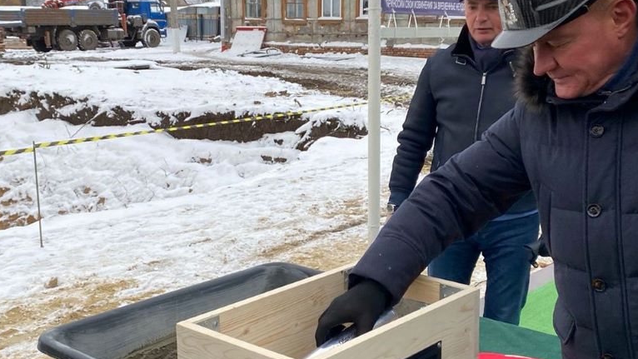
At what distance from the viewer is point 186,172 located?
35.3 ft

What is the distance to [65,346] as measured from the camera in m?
1.70

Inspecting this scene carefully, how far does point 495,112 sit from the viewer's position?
9.67 ft

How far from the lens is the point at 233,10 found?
29.5 metres

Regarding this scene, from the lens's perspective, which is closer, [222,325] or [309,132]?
[222,325]

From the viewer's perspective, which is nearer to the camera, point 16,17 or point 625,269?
point 625,269

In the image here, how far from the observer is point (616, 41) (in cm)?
138

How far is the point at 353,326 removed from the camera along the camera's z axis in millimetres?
1512

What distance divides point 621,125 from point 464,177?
1.36 ft

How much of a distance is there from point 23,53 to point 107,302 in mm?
21416

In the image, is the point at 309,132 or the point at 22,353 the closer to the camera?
the point at 22,353

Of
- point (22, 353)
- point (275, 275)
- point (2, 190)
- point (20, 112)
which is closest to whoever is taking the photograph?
point (275, 275)

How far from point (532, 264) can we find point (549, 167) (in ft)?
5.46

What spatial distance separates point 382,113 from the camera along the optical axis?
11.4 m

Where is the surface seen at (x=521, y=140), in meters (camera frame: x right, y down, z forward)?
(0.43, -0.08, 1.63)

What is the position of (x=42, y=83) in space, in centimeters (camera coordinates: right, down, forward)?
(-506, -174, 1446)

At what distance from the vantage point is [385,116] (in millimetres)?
11621

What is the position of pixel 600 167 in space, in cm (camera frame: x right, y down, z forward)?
(51, -2, 141)

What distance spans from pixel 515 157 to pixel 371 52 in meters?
2.80

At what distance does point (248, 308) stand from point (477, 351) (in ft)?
1.64

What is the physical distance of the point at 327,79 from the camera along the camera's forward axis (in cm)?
1698

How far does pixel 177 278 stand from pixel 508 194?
156 inches

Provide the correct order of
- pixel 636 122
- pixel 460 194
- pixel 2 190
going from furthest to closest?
pixel 2 190, pixel 460 194, pixel 636 122
